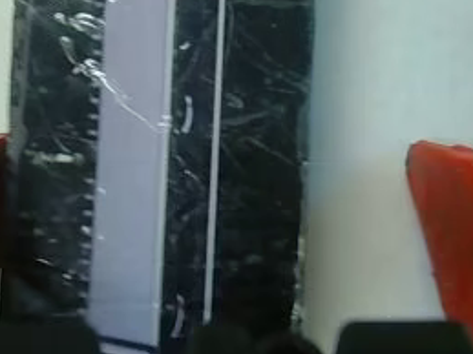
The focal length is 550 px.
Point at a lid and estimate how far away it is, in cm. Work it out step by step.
Position in the image: (165, 90)
Endpoints: (14, 74), (307, 87)
Span in pixels = sqrt((307 - 14)^2 + (87 - 74)^2) = 293 px
True span ≈ 5.7 cm
Distance = focal length * true span / span in pixels = 550 * 5.7 / 293 = 10.7 cm
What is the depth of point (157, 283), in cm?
10.5
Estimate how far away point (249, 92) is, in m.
0.104
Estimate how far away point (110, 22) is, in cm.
10.6
